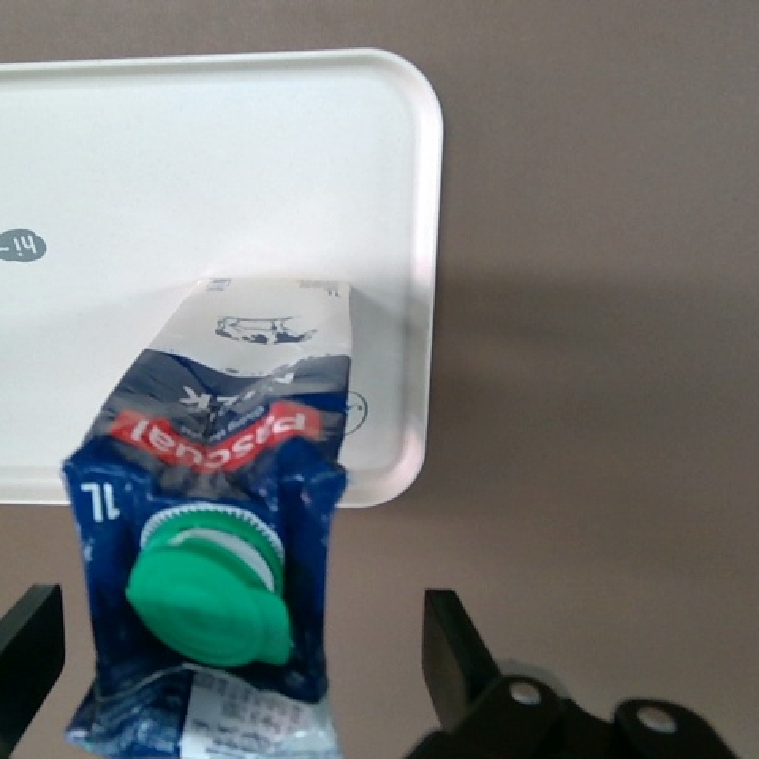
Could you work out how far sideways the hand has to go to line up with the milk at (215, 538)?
left 0.005 meters

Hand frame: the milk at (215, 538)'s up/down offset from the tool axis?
up 0.033 meters

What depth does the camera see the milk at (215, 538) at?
0.124 meters

